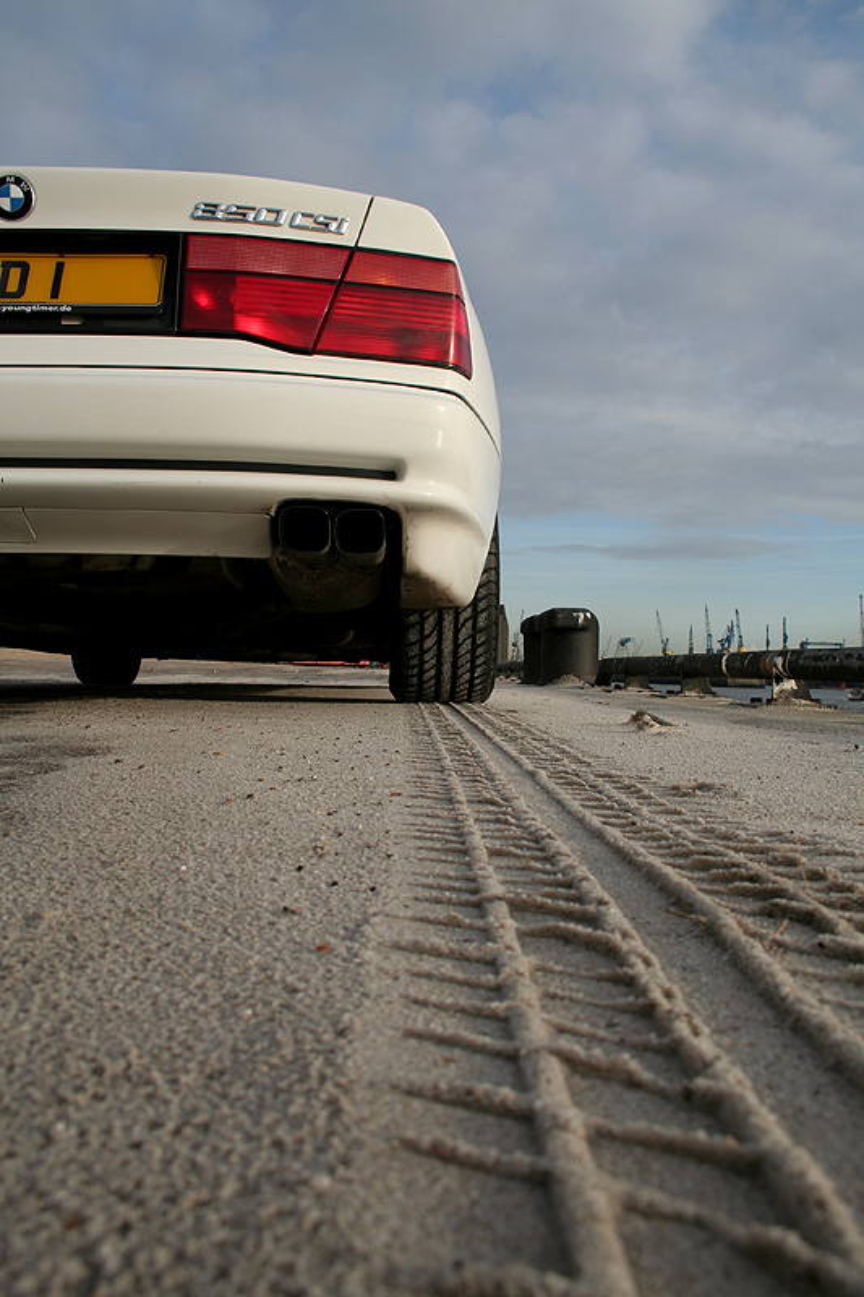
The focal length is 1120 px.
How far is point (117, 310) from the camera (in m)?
1.893
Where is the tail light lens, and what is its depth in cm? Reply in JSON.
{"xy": [328, 300], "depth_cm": 191.1}
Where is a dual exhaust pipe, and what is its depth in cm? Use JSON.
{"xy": [329, 555], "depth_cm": 201.9}
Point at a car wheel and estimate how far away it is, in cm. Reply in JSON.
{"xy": [451, 647], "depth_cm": 277.2}
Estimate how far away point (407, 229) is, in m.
1.973
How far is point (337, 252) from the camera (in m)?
1.928
